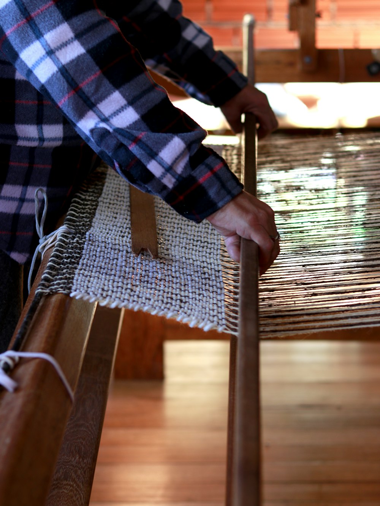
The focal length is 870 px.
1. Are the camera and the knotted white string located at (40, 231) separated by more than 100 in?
no
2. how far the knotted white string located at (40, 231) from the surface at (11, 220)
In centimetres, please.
5.3 cm
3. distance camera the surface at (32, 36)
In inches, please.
43.7 in
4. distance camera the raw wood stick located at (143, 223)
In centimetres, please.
131.0 cm
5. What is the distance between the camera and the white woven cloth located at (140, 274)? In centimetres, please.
120.0 cm
